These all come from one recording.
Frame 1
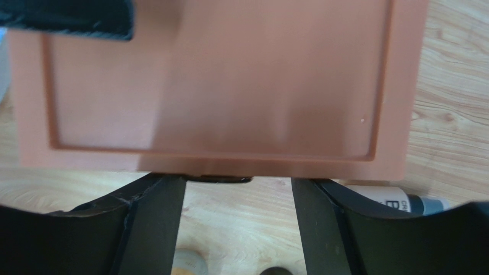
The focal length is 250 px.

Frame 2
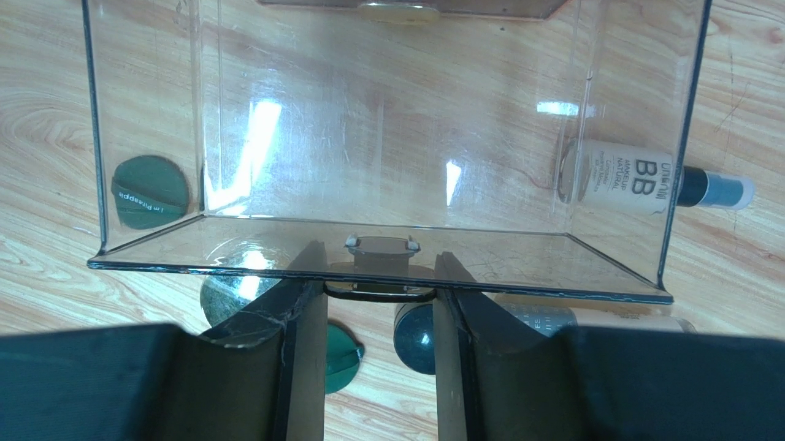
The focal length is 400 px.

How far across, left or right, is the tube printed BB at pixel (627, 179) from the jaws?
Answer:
For the tube printed BB at pixel (627, 179): 12.5 centimeters right.
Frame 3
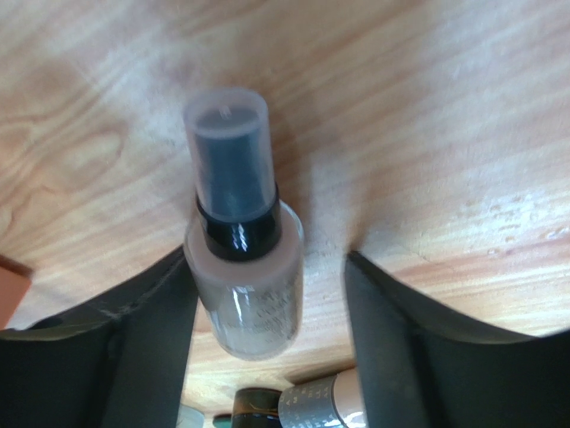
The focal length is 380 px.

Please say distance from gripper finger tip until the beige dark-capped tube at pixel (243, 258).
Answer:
Distance is 4.3 centimeters.
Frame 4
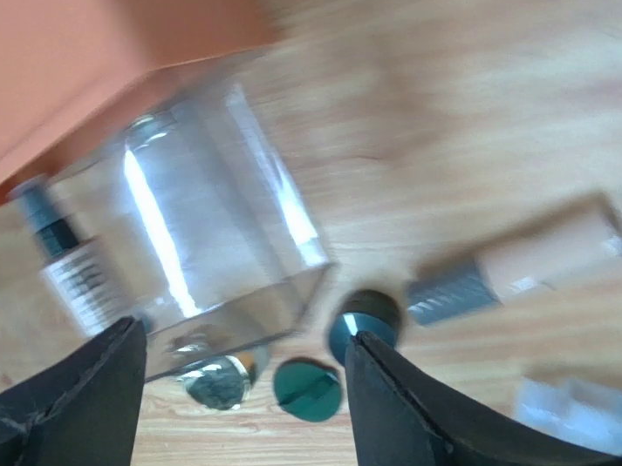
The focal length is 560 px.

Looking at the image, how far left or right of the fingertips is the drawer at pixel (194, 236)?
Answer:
Maybe 3.7 centimeters left.
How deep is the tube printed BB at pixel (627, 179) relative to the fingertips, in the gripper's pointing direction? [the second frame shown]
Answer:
6.5 centimeters in the pointing direction.
